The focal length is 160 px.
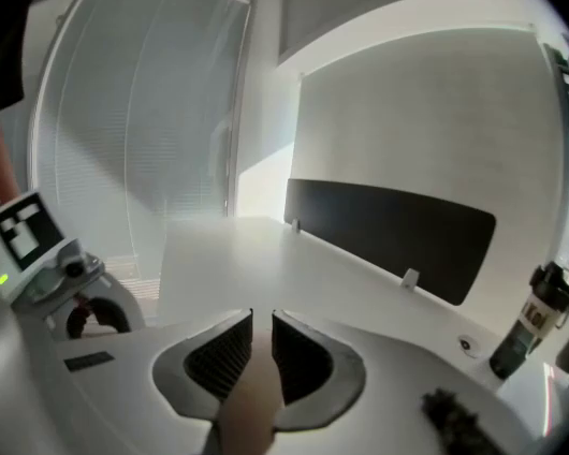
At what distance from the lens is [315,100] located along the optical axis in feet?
2.56

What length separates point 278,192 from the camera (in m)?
1.05

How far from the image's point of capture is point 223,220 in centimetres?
85.3

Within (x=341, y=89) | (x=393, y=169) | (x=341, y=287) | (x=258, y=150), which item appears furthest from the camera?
(x=258, y=150)

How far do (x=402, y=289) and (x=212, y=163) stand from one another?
3.188ft

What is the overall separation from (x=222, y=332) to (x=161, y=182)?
89.8 centimetres

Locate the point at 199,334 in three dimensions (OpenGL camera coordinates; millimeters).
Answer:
(-41, -53, -64)

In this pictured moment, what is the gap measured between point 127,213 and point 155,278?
429 millimetres

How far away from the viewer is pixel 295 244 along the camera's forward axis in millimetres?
636

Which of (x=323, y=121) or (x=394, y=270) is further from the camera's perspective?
(x=323, y=121)

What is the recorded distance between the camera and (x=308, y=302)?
0.34 m

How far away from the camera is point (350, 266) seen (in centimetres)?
50.1

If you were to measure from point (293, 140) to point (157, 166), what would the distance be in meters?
0.82

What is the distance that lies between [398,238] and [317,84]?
0.91m

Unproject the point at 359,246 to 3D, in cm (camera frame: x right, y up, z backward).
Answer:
(25.1, -6.2, -52.6)

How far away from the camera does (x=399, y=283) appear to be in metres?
0.41

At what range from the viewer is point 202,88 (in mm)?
624

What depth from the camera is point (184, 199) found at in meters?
0.77

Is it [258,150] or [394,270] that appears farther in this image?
[258,150]

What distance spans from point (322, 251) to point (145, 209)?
888mm

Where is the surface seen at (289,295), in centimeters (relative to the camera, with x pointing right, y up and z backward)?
(1.3, -15.3, -34.8)

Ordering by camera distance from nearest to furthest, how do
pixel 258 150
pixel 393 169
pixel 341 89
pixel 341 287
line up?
pixel 341 287
pixel 393 169
pixel 341 89
pixel 258 150

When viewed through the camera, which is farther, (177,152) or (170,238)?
(177,152)
